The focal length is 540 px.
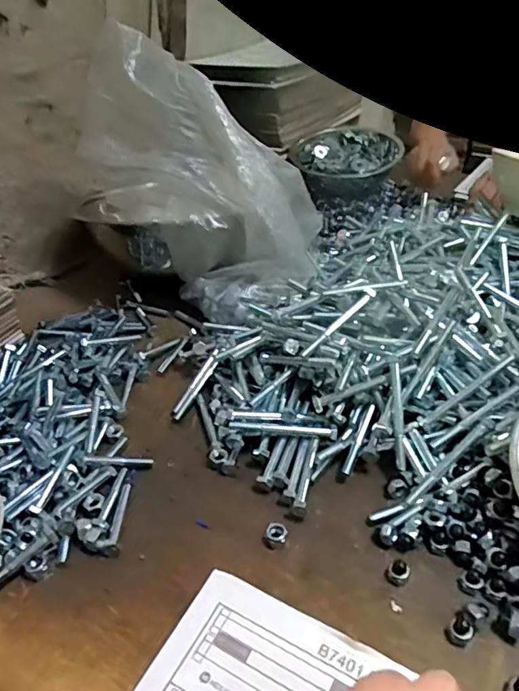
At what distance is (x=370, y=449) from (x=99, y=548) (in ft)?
0.848

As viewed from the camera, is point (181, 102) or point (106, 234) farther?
point (106, 234)

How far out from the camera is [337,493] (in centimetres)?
50.3

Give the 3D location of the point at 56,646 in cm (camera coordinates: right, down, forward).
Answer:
(-14.8, 22.0, 39.2)

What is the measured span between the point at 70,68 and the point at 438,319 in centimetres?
75.3

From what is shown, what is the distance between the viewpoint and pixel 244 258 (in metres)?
0.729

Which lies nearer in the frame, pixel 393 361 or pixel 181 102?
pixel 393 361

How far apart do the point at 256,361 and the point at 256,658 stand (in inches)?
11.83

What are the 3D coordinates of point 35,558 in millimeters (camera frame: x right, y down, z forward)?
(-185, 176, 443)

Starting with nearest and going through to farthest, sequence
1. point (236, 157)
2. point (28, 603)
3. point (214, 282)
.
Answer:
point (28, 603) → point (236, 157) → point (214, 282)

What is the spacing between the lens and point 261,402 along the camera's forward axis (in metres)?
0.562

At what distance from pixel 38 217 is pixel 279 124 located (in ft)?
1.634

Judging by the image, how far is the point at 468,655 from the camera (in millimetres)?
378

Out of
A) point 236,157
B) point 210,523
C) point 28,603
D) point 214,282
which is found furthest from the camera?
point 214,282

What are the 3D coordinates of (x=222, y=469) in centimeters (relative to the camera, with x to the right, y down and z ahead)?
(-3.6, 12.1, 52.4)

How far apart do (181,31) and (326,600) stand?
3.654ft

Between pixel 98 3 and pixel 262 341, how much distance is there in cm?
69.9

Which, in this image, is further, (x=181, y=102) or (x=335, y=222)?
(x=335, y=222)

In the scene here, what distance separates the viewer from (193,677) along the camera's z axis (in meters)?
0.363

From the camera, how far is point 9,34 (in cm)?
78.1

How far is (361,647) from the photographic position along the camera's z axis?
0.378 meters

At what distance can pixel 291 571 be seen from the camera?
43.5 cm

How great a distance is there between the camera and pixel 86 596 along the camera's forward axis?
0.425m
